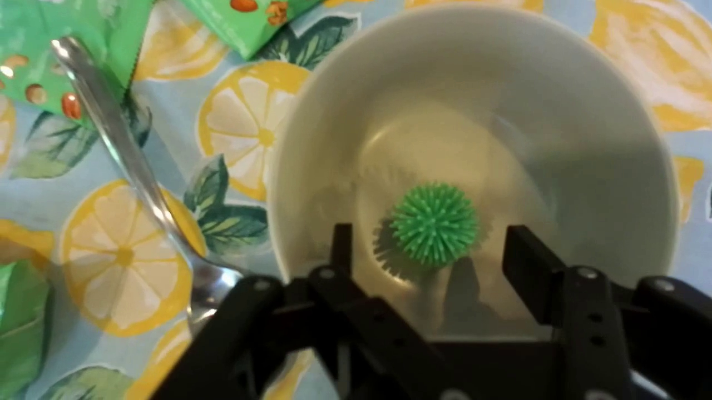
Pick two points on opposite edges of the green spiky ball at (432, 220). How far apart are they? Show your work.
Physical size ~ 3.7 cm
Edge pixels: (414, 188), (454, 260)
Apparent size = sqrt((454 - 414)**2 + (260 - 188)**2) = 82 px
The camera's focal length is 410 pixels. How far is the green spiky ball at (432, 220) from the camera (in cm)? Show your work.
Distance from the camera = focal length * physical size / apparent size = 410 * 3.7 / 82 = 18.5 cm
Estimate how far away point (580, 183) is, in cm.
18.4
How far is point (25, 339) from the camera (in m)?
0.189
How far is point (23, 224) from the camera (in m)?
0.217
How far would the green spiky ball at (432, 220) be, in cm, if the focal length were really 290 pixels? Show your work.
Distance from the camera = focal length * physical size / apparent size = 290 * 3.7 / 82 = 13.1 cm
